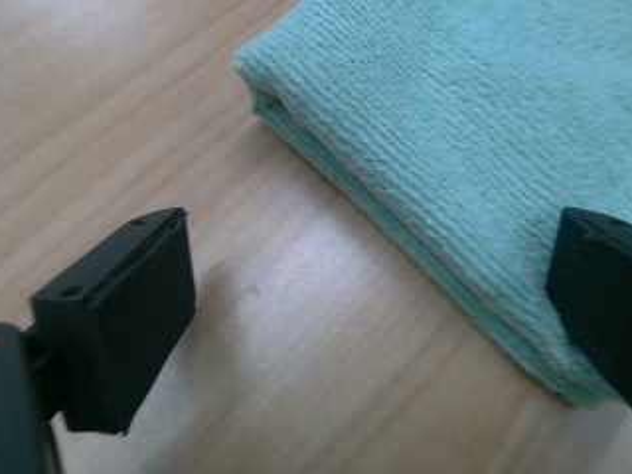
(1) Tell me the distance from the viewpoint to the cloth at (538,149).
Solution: 95 mm
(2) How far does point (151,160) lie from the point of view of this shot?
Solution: 124 mm
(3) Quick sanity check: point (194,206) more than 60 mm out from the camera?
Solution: Yes
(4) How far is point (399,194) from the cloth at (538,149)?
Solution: 35 mm
